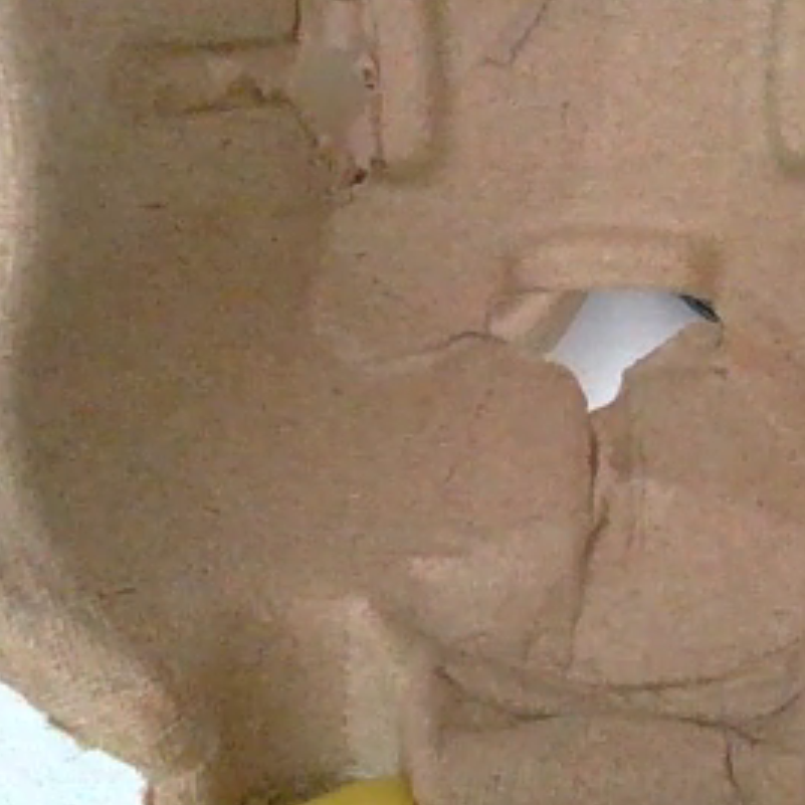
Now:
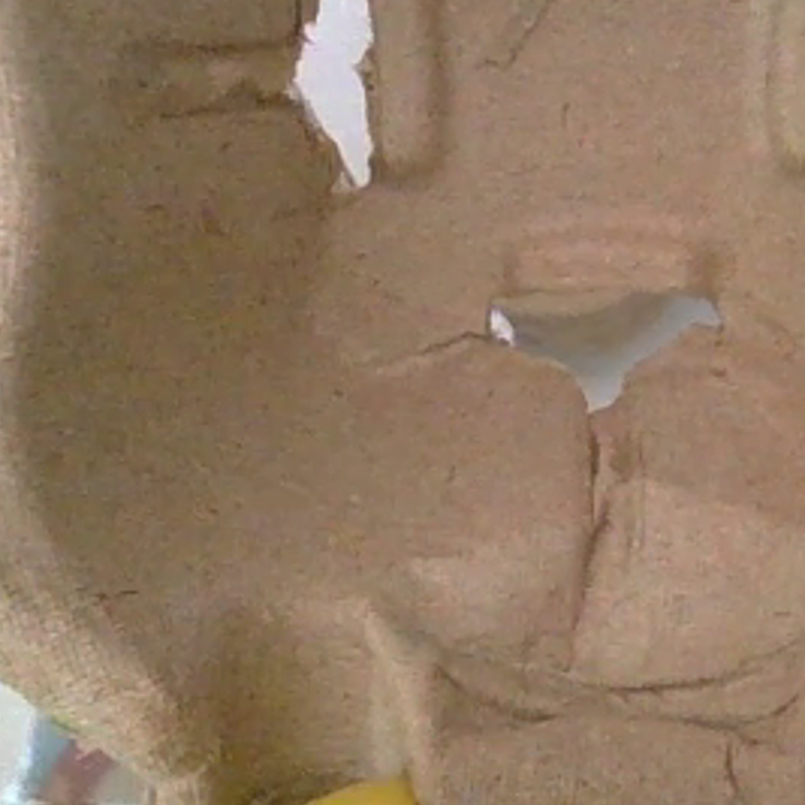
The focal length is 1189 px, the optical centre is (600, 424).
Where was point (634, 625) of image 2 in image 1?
moved
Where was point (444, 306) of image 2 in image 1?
moved
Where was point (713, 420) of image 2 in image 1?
moved
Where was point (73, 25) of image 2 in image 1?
moved
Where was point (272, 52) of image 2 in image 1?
moved
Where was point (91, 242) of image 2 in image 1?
moved
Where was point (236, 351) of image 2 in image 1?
moved
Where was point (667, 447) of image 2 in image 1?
moved
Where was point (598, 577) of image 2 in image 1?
moved
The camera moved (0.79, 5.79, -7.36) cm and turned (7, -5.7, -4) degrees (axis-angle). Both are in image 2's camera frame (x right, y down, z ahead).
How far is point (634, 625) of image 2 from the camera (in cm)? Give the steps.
Same point in image 1: it moved, so can't triangulate
Depth by eye ≈ 9.5 cm
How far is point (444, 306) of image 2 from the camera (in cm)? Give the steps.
Same point in image 1: it moved, so can't triangulate
Depth by eye ≈ 11.3 cm
